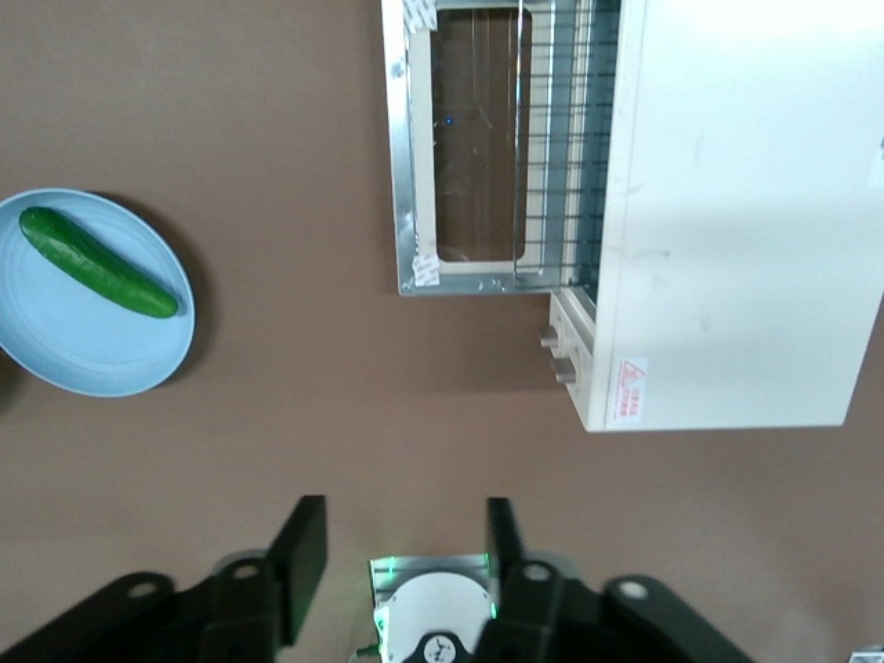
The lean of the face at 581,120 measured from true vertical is 67 degrees.
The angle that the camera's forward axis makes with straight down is 22 degrees.
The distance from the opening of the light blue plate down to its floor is 0.015 m.
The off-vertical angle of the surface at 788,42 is 89 degrees.
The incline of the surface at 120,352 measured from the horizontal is 1 degree.
